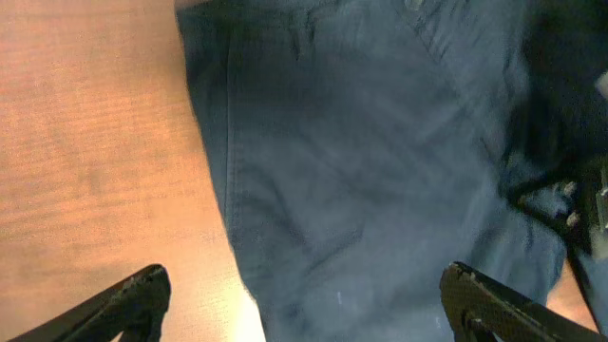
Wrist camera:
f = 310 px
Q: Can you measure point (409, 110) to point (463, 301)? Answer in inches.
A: 9.0 in
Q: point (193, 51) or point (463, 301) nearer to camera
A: Point (463, 301)
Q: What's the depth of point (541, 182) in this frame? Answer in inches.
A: 9.6 in
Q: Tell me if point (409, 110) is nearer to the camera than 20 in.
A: Yes
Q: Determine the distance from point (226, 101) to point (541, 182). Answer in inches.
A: 10.4 in
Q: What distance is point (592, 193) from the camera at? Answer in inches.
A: 7.8 in
